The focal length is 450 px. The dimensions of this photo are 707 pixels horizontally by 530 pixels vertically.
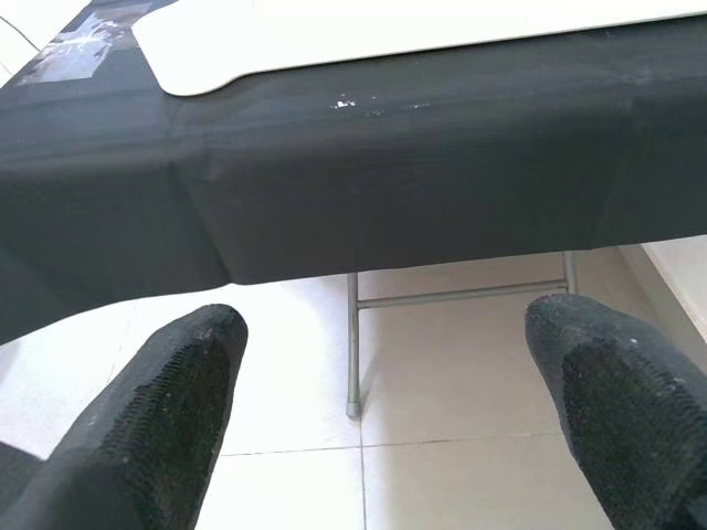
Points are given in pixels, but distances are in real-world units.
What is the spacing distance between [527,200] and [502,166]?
3.2 centimetres

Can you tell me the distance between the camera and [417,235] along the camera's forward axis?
319mm

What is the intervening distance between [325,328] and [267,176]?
0.759 meters

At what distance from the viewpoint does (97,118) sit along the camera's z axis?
0.982ft

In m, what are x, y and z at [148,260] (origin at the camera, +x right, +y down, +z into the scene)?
(-0.155, -0.004, 0.332)

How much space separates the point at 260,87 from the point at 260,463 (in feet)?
2.414

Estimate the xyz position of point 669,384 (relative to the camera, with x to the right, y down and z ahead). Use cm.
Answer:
(4.3, 1.7, 6.3)

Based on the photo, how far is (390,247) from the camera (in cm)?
32.9

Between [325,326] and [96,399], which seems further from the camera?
[325,326]

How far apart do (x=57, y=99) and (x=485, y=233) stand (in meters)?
0.318

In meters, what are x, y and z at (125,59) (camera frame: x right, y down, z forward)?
(-0.188, -0.165, 0.360)

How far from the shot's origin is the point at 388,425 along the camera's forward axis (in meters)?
0.861

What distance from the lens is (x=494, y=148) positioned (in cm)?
26.8

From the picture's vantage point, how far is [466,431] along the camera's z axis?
33.00 inches

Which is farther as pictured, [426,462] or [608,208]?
[426,462]

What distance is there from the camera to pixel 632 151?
26.3 centimetres

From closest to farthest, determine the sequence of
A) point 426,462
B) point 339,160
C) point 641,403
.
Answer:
point 641,403 → point 339,160 → point 426,462

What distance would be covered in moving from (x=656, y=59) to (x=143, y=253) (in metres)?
0.354

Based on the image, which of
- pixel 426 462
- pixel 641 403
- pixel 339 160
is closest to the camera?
pixel 641 403

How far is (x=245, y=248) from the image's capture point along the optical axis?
329 mm

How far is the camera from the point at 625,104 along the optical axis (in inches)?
9.88

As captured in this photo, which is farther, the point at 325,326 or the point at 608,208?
the point at 325,326

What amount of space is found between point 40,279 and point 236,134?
191mm
